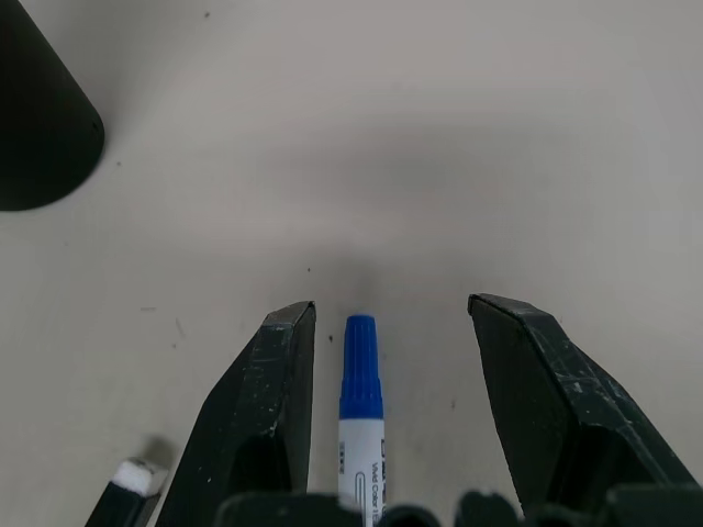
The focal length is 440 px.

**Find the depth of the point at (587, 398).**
6.3 centimeters

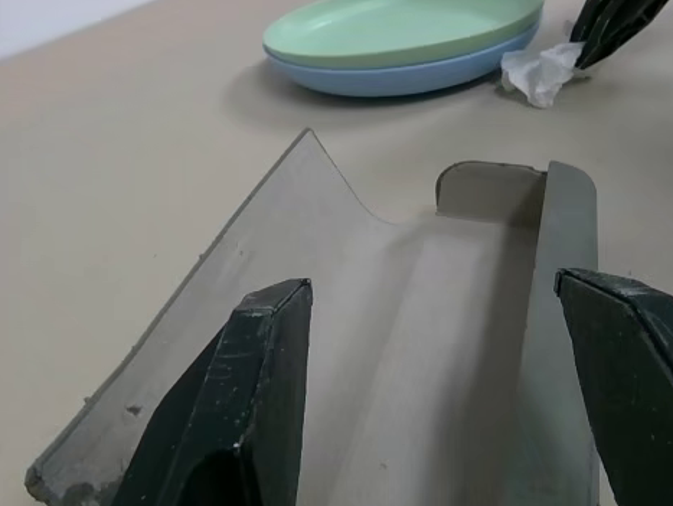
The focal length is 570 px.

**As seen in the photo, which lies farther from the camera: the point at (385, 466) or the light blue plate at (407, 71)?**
the light blue plate at (407, 71)

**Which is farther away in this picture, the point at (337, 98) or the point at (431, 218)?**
the point at (337, 98)

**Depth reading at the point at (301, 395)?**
9.3 centimeters

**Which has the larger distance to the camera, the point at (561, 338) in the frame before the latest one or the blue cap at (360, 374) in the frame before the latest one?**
the blue cap at (360, 374) in the frame before the latest one

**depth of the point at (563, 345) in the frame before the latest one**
7.2 centimeters

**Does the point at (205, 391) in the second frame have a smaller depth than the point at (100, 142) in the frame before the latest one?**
yes

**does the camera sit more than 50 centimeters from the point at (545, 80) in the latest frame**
no

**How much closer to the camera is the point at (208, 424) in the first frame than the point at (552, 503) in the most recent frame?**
4.0 centimeters

